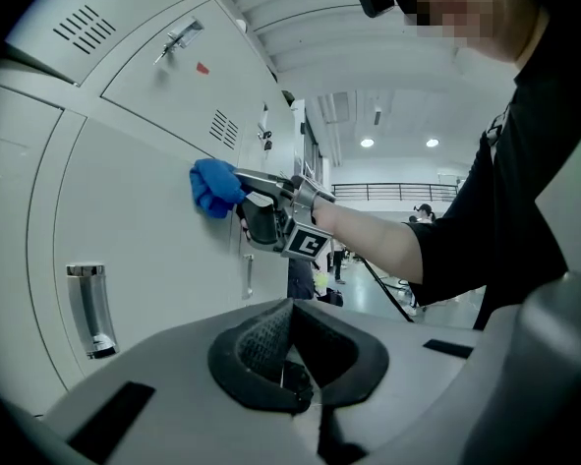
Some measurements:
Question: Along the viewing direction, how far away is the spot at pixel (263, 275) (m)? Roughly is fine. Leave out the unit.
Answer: 0.41

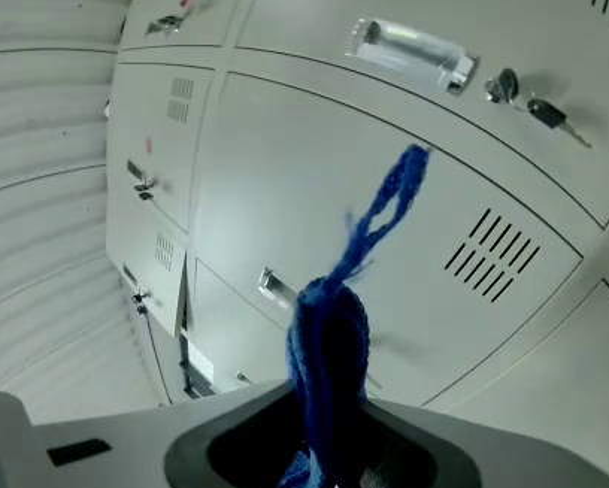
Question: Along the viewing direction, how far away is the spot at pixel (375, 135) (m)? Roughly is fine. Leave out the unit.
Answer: 0.19

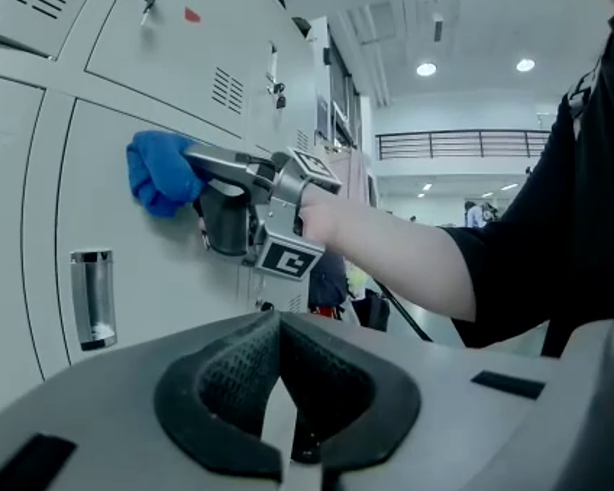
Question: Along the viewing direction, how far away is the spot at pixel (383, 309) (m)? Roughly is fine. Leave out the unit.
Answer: 1.76

